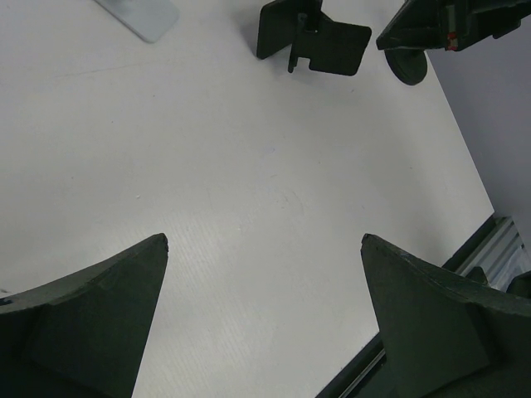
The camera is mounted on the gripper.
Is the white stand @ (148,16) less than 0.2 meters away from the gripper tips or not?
No
